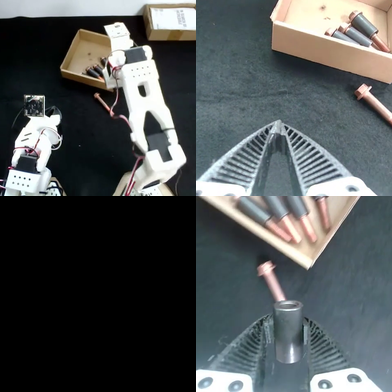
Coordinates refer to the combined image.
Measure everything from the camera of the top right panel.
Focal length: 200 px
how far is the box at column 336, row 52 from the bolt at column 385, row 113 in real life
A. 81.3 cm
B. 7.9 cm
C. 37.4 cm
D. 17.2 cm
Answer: B.
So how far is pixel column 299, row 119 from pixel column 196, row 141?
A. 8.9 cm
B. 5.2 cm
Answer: A.
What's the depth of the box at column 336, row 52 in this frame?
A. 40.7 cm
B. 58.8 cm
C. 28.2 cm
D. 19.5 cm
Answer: D.
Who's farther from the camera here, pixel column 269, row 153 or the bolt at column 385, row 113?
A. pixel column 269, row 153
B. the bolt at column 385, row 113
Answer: B.
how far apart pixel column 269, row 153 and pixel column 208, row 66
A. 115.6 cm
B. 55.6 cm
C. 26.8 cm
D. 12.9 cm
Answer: D.
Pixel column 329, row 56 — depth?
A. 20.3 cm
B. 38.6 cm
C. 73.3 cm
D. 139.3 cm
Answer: A.
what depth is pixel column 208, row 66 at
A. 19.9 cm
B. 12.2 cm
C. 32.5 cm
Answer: A.
